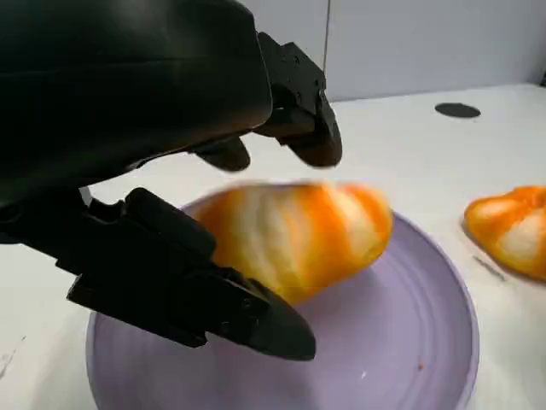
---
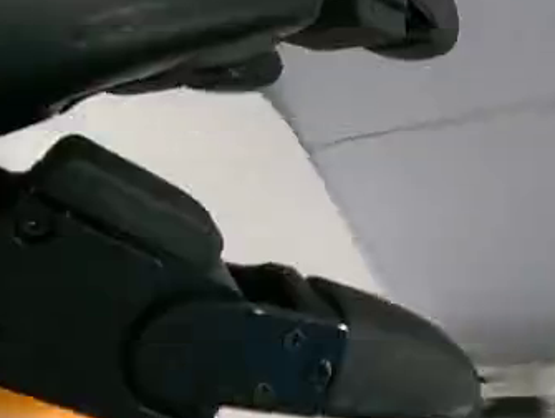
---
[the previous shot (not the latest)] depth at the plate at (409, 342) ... 166 mm
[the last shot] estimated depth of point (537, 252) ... 548 mm
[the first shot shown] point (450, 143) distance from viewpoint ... 339 mm
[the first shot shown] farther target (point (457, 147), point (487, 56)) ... point (487, 56)
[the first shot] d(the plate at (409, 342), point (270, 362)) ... 70 mm
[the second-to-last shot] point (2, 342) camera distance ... 186 mm
